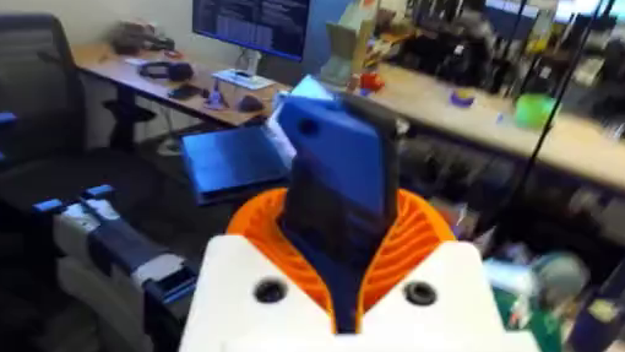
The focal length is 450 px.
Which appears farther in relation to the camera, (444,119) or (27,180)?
(444,119)

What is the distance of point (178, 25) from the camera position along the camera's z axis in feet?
8.66

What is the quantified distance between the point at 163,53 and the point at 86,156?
63.1 cm

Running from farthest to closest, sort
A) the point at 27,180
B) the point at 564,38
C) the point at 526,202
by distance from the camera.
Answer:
the point at 564,38 → the point at 526,202 → the point at 27,180

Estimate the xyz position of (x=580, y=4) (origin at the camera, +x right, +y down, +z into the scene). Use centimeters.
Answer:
(323.7, -207.9, 523.7)

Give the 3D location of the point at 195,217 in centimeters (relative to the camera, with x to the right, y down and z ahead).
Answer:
(-59.8, 21.3, 233.0)

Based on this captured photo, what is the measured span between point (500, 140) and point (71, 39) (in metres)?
2.01

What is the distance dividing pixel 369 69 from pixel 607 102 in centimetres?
357.4

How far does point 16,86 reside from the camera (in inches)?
64.06

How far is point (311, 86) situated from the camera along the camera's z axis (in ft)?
4.08

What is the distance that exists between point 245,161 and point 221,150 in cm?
8.3

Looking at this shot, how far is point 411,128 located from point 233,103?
2.745 ft

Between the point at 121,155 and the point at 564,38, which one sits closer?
the point at 121,155

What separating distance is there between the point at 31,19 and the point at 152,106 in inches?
43.12

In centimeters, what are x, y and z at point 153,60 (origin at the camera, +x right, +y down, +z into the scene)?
(-72.4, -52.8, 206.8)

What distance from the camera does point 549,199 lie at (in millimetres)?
2177

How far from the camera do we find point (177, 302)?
1.458 ft

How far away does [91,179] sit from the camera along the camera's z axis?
67.49 inches

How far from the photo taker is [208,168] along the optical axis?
3.612ft

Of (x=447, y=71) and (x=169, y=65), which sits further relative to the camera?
(x=447, y=71)

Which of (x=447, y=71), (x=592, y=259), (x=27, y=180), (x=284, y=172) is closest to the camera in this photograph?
(x=284, y=172)

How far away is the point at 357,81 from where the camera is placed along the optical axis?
2186mm

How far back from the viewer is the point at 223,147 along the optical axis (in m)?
1.21
